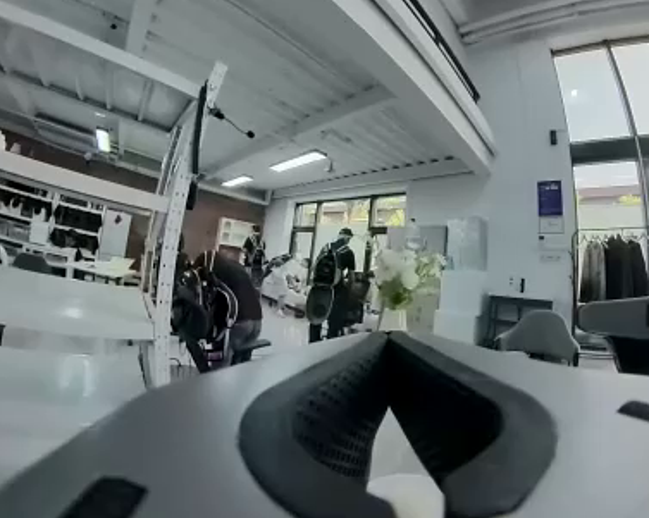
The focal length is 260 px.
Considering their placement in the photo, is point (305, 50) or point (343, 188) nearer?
point (305, 50)

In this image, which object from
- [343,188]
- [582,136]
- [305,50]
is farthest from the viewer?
[343,188]

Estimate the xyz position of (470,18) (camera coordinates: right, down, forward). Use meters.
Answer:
(2.166, -3.803, 2.586)

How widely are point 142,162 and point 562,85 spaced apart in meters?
7.577

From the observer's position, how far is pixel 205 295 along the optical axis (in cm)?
173.9

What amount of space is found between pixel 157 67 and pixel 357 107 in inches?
75.69

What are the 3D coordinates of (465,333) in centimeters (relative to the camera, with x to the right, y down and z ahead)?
(153.4, 89.2, 266.0)

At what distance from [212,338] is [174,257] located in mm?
1051

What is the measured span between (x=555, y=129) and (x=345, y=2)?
10.206 feet

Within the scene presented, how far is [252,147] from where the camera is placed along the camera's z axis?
3.913m

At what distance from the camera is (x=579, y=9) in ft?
4.569

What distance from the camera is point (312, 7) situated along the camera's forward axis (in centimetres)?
107.1

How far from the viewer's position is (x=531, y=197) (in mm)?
2550

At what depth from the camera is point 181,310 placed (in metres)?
1.134

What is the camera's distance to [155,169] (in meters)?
4.849

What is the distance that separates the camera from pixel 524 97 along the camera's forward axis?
8.287 ft

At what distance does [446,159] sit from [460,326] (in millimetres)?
2378

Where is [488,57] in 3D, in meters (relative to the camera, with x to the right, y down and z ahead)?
(2.567, -3.265, 2.883)

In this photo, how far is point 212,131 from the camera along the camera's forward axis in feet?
11.817

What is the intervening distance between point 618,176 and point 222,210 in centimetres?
688.0

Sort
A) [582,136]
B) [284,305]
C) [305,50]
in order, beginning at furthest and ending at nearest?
[284,305]
[582,136]
[305,50]

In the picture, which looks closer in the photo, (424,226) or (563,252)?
(563,252)
